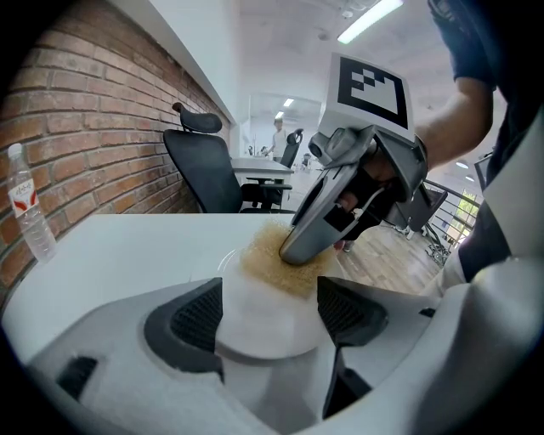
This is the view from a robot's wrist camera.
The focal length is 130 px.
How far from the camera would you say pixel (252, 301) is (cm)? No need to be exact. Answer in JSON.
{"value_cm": 11}
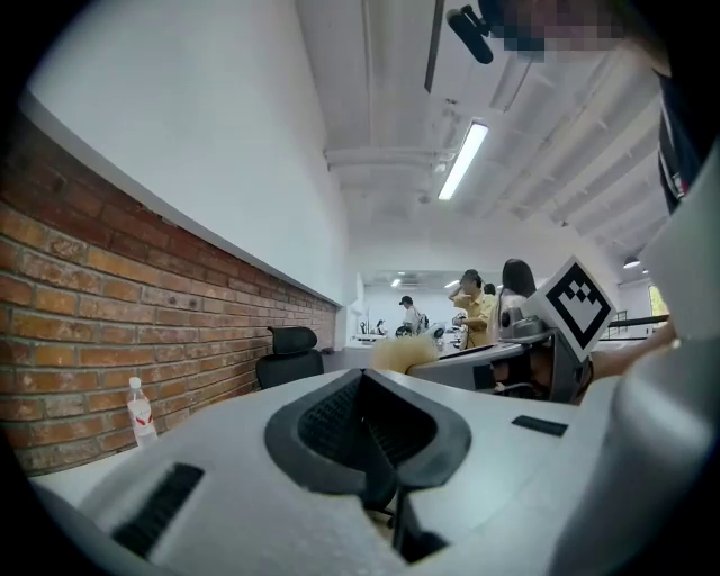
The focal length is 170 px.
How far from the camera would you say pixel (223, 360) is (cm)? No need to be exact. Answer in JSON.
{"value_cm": 59}
